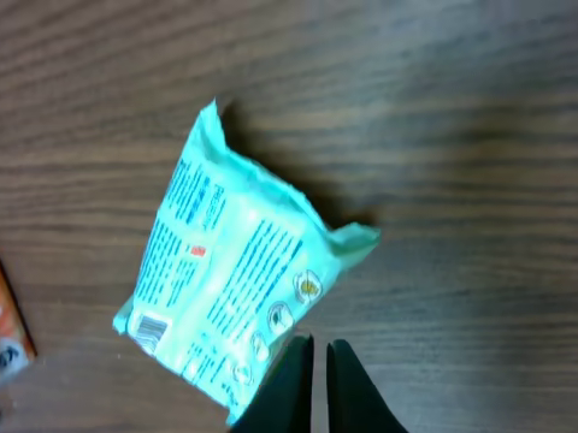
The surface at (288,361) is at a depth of 0.079 meters.
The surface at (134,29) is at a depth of 0.162 meters.
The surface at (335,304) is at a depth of 0.167 meters.
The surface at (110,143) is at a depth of 0.183 meters.
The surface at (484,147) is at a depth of 0.128 meters.
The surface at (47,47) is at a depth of 0.180 meters.
